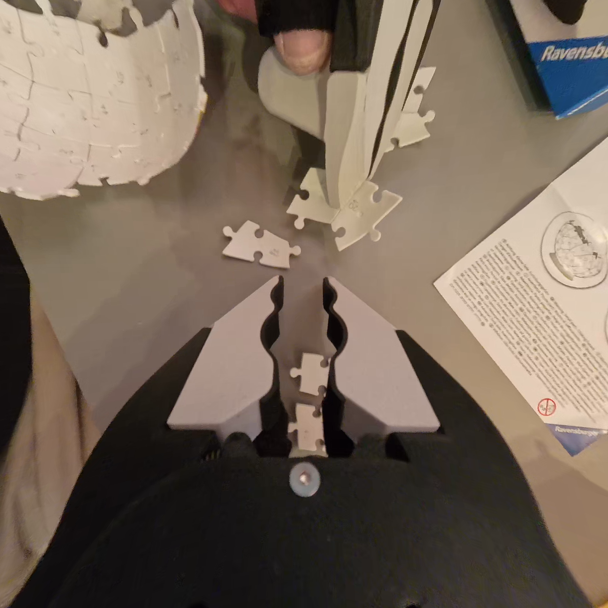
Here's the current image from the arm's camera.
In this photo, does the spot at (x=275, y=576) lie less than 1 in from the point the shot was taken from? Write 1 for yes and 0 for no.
0

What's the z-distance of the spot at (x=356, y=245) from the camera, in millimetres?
163 mm

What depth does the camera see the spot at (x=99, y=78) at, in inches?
5.7 in

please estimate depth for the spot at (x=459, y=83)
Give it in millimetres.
165 mm

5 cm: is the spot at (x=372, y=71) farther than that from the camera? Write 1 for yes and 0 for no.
1

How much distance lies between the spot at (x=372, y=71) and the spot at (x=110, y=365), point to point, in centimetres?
19.5 cm

